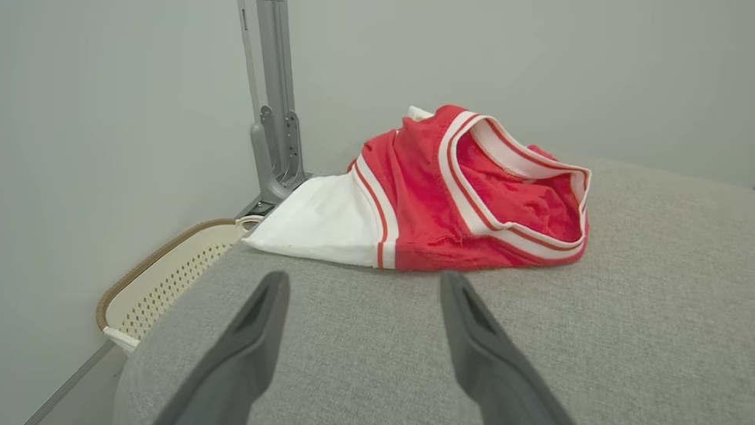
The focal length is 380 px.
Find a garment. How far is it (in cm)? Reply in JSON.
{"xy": [461, 196], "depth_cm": 27.6}
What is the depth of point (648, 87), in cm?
64.4
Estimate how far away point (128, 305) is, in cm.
57.5
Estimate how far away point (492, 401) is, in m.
0.072
